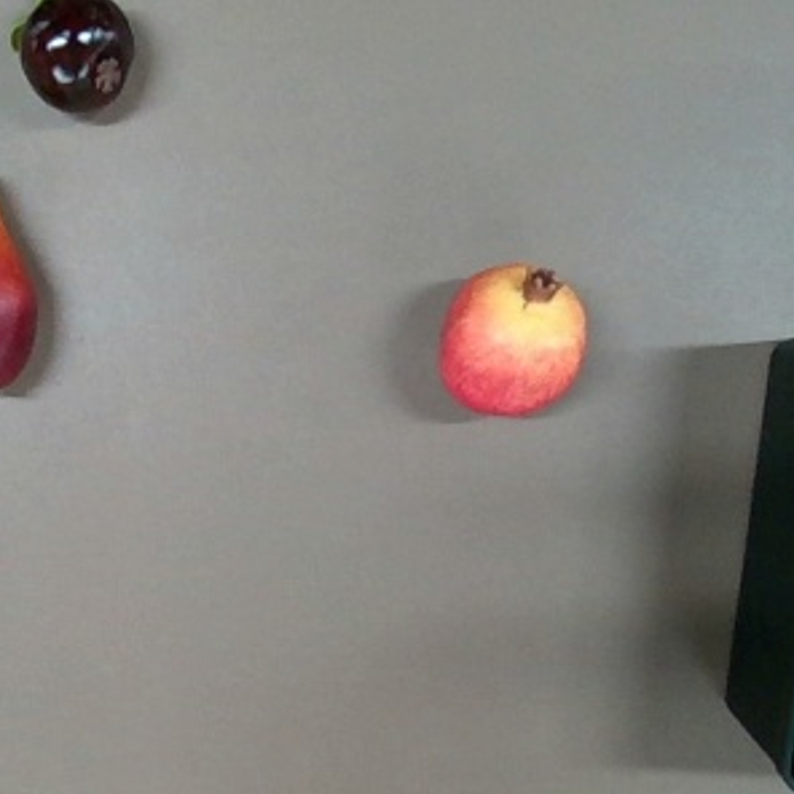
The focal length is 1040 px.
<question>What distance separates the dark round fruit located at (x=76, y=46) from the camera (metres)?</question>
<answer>0.534 metres</answer>
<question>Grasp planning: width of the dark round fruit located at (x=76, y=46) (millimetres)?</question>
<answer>58 millimetres</answer>
